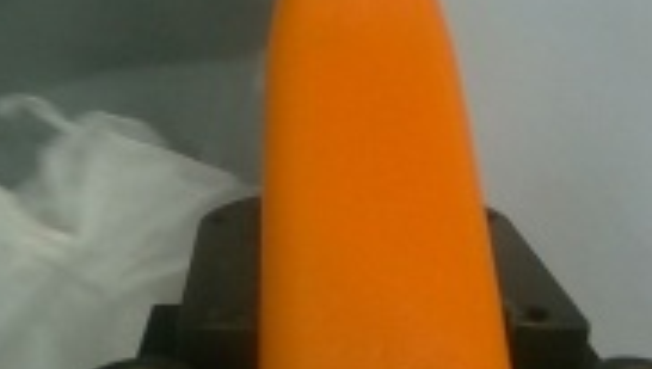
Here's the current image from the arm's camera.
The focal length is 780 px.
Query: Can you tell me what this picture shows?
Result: A smooth orange object rises up the middle in front of dark gripper parts, with crumpled white material on the left and a plain grey surface on the right.
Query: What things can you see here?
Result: An orange object, dark gripper parts, white crumpled material
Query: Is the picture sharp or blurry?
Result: It is rather blurry and low in detail.
Query: How much farther into the scene does the spot at pixel (x=66, y=134) lie than the spot at pixel (x=388, y=245)? In centimeters, please. Roughly is fine.
Result: 10 cm.
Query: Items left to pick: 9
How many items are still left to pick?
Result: 9 items
